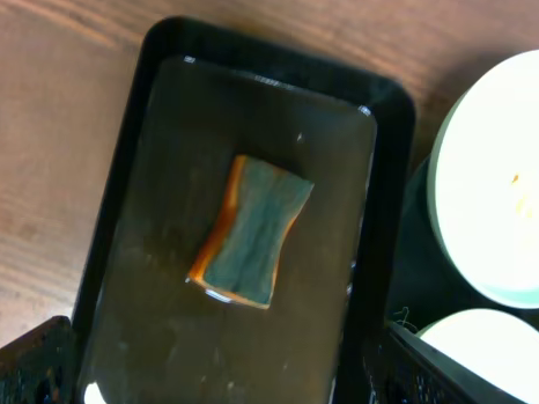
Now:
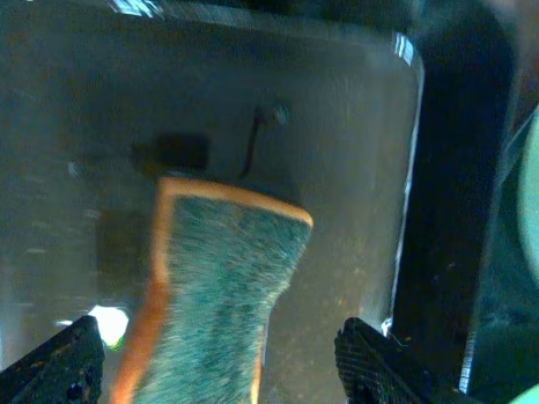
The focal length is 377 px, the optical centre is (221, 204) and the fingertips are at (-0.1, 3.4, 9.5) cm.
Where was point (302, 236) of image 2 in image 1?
[307, 192]
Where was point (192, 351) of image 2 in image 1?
[244, 245]
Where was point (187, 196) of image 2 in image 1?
[252, 160]
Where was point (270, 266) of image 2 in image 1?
[290, 201]
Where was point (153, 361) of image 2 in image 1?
[225, 240]
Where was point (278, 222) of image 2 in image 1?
[296, 180]
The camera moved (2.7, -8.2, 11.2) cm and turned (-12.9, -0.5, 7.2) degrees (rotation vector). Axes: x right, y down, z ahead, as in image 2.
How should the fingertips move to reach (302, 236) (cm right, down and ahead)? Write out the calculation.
Match in image 1: (307, 192)
Lens distortion: small
Without the rotation = (307, 192) rotated by (12.9, 0.5, -7.2) degrees = (306, 94)
Disparity in y = 94 − 236 = -142 px
Pixels from centre = 94 − 204 = -110 px
Depth = (focal length × move down − pixels from centre × move ahead) / disparity = (377 × (-8.2) − (-110) × 11.2) / (-142) = (-3091.4 − (-1232)) / (-142) = -1859.4 / (-142) = 13.1 cm
Right of the camera = (x − centre x) × depth / focal length = (302 − 221) × 13.1 / 377 = 2.8 cm
Down from the camera = (y − centre y) × depth / focal length = (236 − 204) × 13.1 / 377 = 1.1 cm
From the fingertips = (right, down, depth) − fingertips = (2.8, 1.1, 13.1) − (-0.1, 3.4, 9.5) = (2.9, -2.3, 3.6) cm
Between the fingers? no
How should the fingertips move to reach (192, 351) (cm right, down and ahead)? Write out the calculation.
Match in image 1: (244, 245)
Lens distortion: small
Without the rotation = (244, 245) rotated by (12.9, 0.5, -7.2) degrees = (247, 157)
Disparity in y = 157 − 351 = -194 px
Pixels from centre = 157 − 204 = -47 px
Depth = (focal length × move down − pixels from centre × move ahead) / disparity = (377 × (-8.2) − (-47) × 11.2) / (-194) = (-3091.4 − (-526.4)) / (-194) = -2565 / (-194) = 13.2 cm
Right of the camera = (x − centre x) × depth / focal length = (192 − 221) × 13.2 / 377 = -1.0 cm
Down from the camera = (y − centre y) × depth / focal length = (351 − 204) × 13.2 / 377 = 5.1 cm
From the fingertips = (right, down, depth) − fingertips = (-1.0, 5.1, 13.2) − (-0.1, 3.4, 9.5) = (-0.9, 1.7, 3.7) cm
Between the fingers? no
